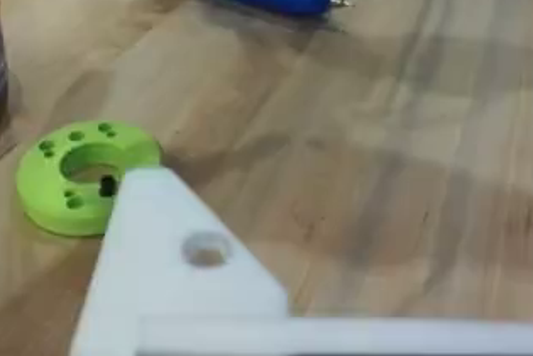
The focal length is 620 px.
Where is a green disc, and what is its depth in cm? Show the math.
Position in the image: (78, 160)
Endpoints: (37, 225), (120, 124)
Span in pixels = √((120 − 37)² + (225 − 124)²) = 131 px
Actual span ≈ 8.4 cm
Depth = focal length × actual span ÷ span in pixels = 620 × 8.4 ÷ 131 = 39.8 cm
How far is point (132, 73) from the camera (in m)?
0.50
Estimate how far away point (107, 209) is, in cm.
35.4
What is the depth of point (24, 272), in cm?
33.9
